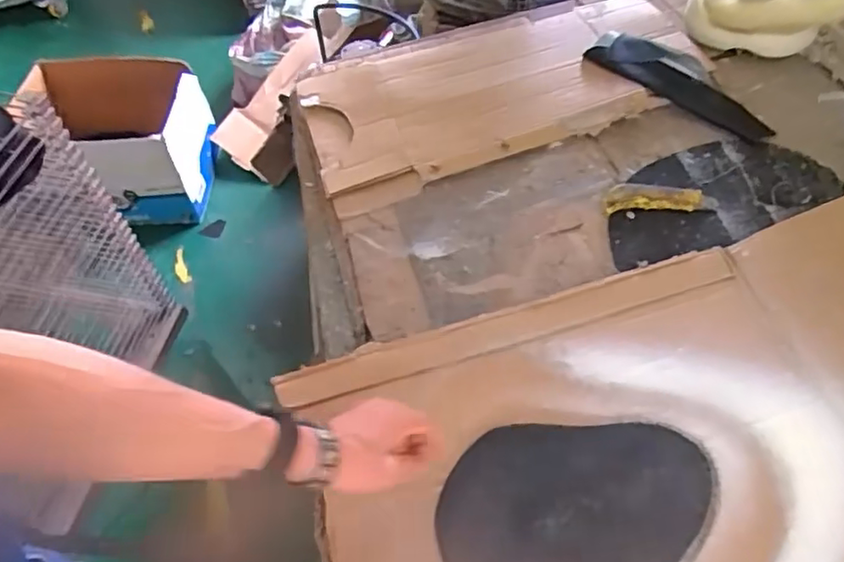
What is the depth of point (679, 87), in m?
0.888
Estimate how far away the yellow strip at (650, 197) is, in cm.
79.9
